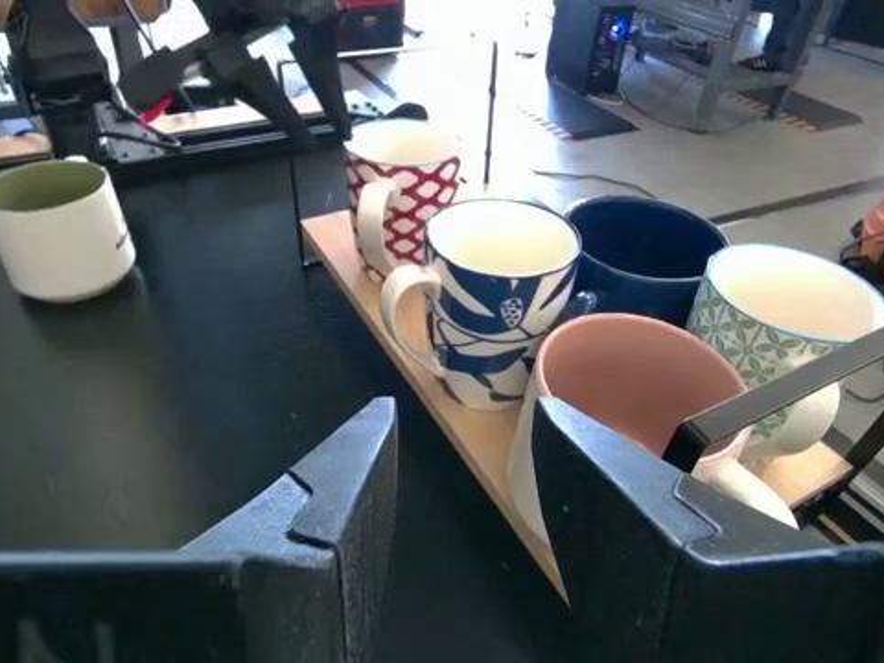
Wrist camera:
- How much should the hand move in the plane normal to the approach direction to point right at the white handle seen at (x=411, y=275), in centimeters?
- 1.5 centimeters to the left, 2.4 centimeters down
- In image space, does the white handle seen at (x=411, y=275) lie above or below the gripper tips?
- above
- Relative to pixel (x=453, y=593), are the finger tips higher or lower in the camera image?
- higher
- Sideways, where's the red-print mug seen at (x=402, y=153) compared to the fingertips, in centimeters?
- 2.2 centimeters to the left
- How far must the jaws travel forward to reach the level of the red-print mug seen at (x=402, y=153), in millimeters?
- 323 millimeters
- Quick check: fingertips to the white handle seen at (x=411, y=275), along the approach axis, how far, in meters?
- 0.200 meters
